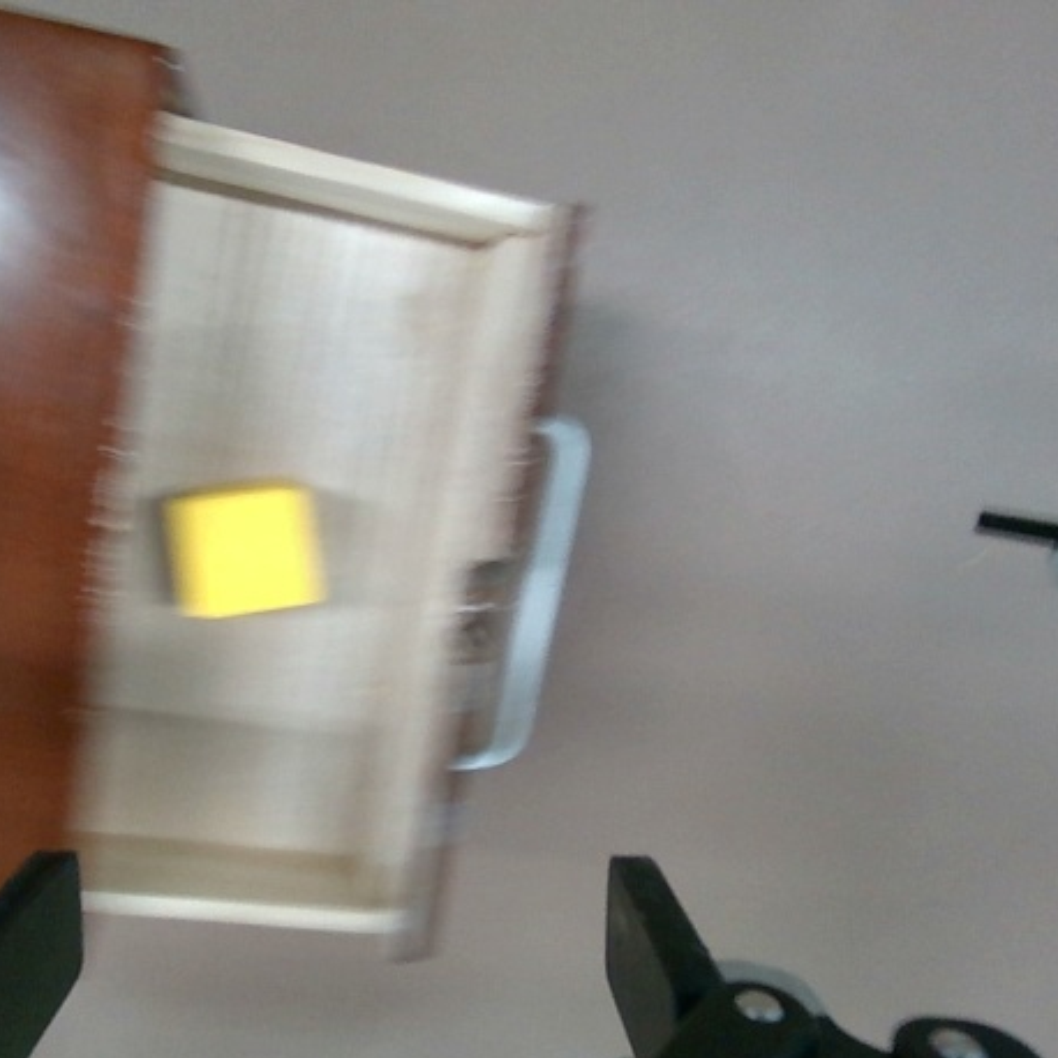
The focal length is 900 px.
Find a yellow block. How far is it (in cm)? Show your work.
Position in the image: (241, 541)
Opposite edges: (235, 486), (251, 611)
Size in the image = sqrt((251 - 235)**2 + (611 - 486)**2) = 126 px
Physical size ~ 5.1 cm
Distance from the camera = focal length * physical size / size in the image = 900 * 5.1 / 126 = 36.4 cm
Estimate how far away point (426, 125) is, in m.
0.500
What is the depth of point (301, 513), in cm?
35.6
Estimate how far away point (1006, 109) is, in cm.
53.2
